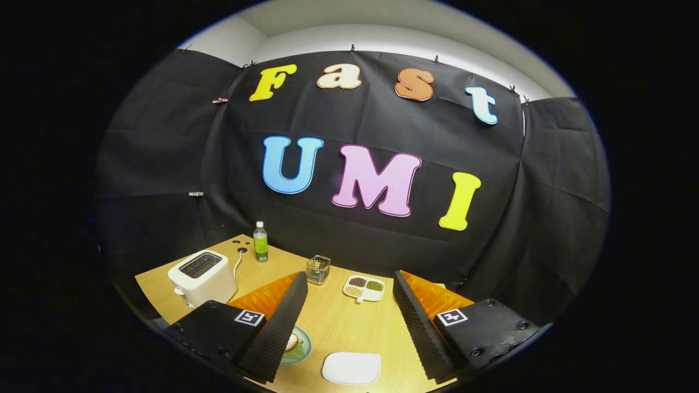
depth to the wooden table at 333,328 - 0.410 m.
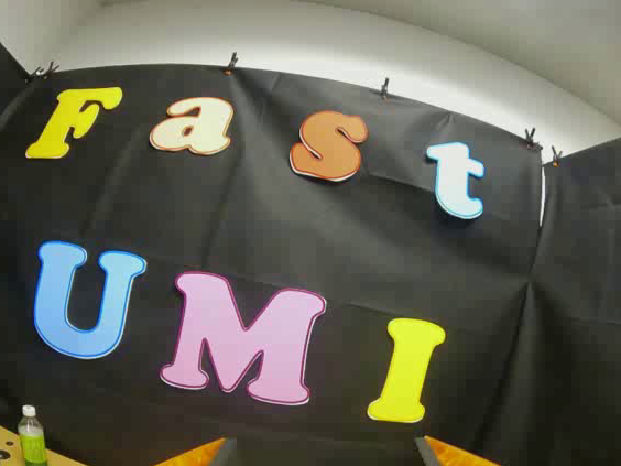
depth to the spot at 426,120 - 1.065 m.
